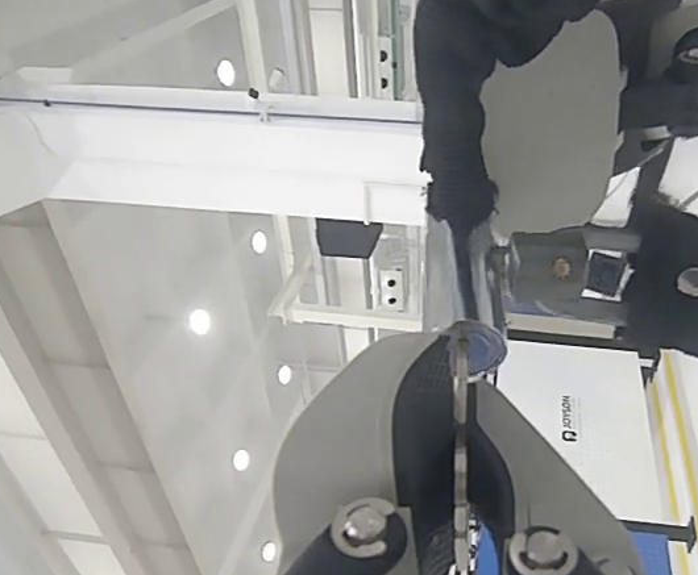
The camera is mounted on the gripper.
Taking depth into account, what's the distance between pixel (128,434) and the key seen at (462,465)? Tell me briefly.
It comes to 20.0 feet.

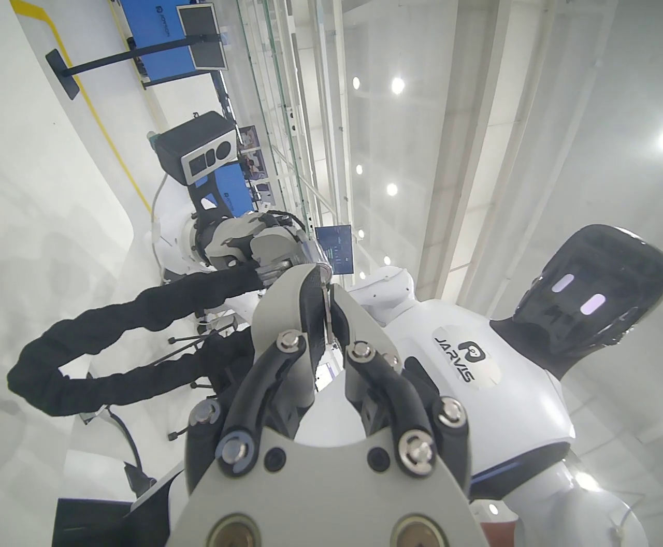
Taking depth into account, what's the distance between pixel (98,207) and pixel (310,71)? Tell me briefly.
It comes to 18.8 feet.

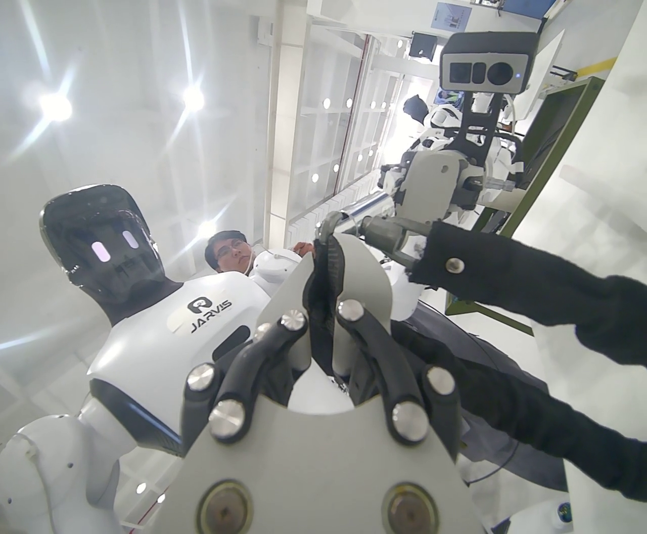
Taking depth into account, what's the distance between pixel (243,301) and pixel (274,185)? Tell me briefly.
It comes to 16.1 feet.

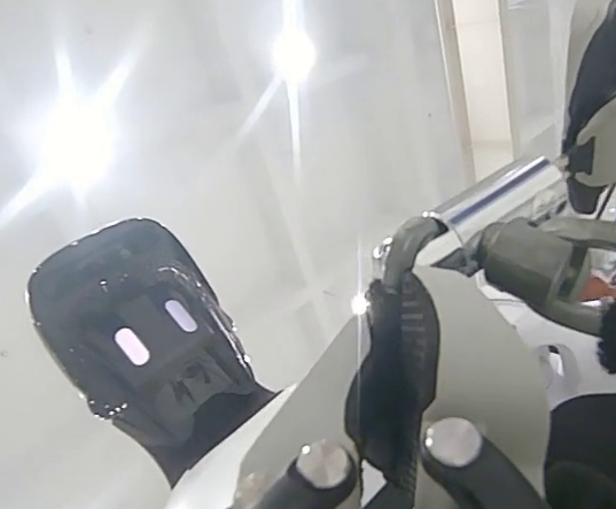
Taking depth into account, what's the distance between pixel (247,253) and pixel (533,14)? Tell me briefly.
It comes to 11.5 feet.

